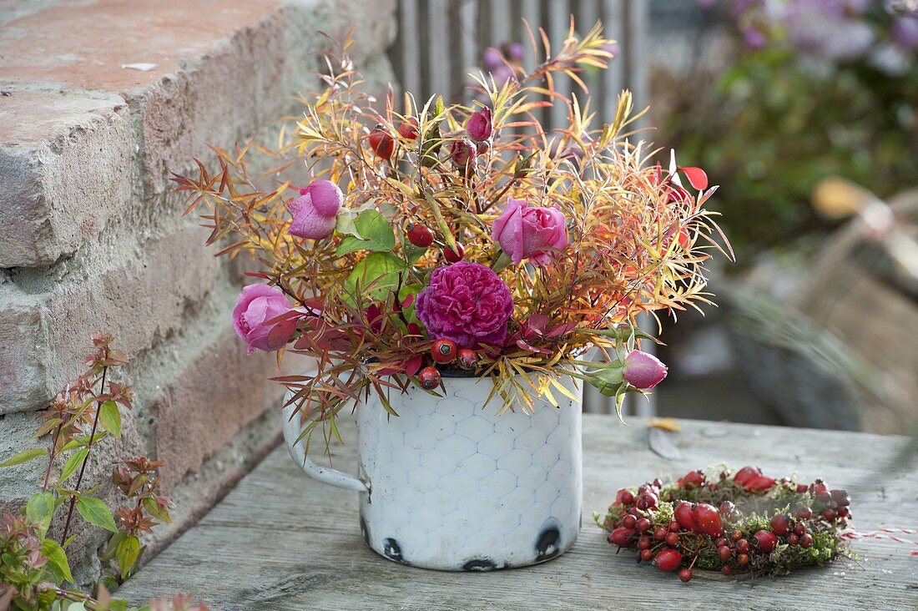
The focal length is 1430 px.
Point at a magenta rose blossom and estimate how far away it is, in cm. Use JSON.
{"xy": [466, 305], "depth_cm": 66.5}
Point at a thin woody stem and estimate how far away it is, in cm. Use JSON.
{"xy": [84, 457], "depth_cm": 66.8}
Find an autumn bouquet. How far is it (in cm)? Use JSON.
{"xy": [460, 239], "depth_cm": 72.1}
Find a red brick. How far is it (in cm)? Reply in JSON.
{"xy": [214, 403], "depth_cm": 84.8}
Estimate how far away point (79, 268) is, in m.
0.705
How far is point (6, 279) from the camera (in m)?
0.676
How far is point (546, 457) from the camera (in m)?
0.729
